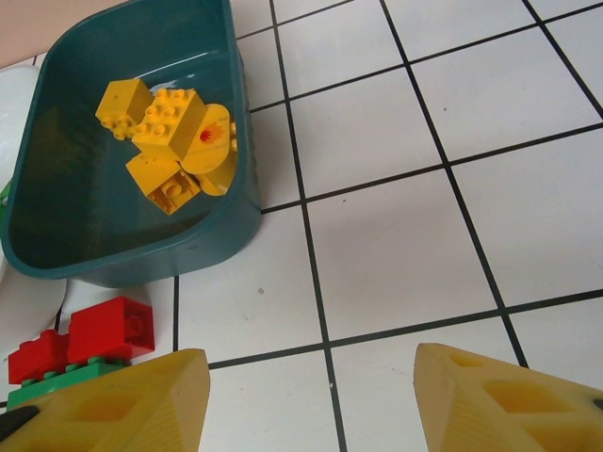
**How long is a straight line from the fingertips to the teal tray at column 142, row 255?**
5.4 in.

